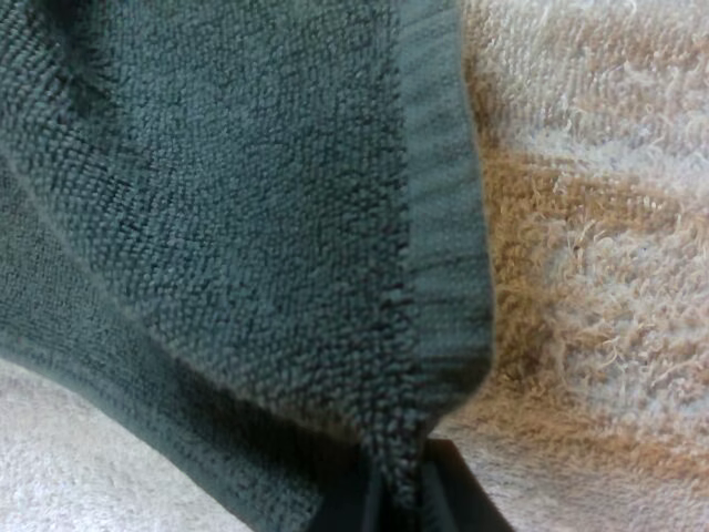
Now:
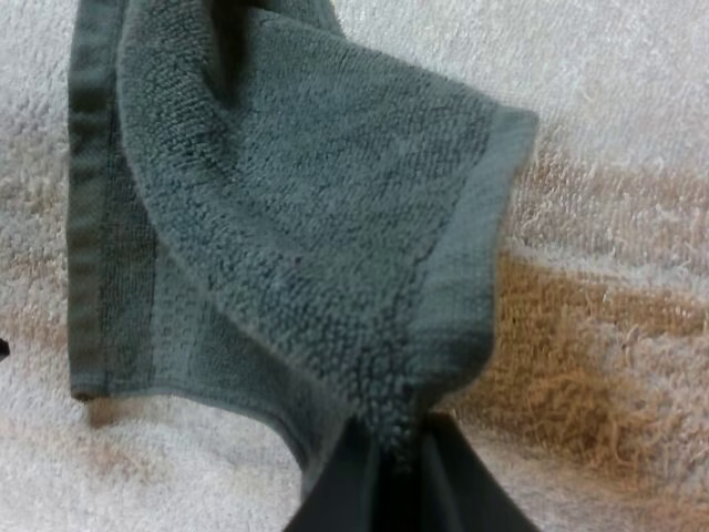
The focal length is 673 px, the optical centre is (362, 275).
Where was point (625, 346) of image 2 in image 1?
[578, 247]
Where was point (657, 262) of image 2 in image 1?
[622, 139]
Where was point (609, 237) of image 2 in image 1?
[564, 107]
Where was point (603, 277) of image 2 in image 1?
[555, 160]
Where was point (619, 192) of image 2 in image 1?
[578, 45]
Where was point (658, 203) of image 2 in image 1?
[627, 61]
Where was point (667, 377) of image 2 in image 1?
[627, 284]
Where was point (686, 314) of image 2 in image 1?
[656, 206]
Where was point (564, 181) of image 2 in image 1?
[508, 29]
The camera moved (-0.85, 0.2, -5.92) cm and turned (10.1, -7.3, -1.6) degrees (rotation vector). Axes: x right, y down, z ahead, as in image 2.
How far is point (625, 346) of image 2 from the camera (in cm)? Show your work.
In image 1: (578, 247)
Lens distortion: small
Corrected for the turn = (578, 247) rotated by (-10.1, 7.3, 1.6) degrees = (679, 376)
Shift in x = 679 - 625 = 54 px
Pixels from centre = 679 - 362 = 317 px
Depth = (focal length × move right - pixels from centre × move ahead) / shift = (673 × (-0.85) - 317 × (-5.92)) / 54 = (-572.05 - (-1876.64)) / 54 = 1304.59 / 54 = 24.2 cm
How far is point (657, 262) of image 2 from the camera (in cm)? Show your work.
In image 1: (622, 139)
Lens distortion: small
Corrected for the turn = (622, 139) rotated by (-10.1, 7.3, 1.6) degrees = (722, 264)
Shift in x = 722 - 657 = 65 px
Pixels from centre = 722 - 362 = 360 px
Depth = (focal length × move right - pixels from centre × move ahead) / shift = (673 × (-0.85) - 360 × (-5.92)) / 65 = (-572.05 - (-2131.2)) / 65 = 1559.15 / 65 = 24.0 cm
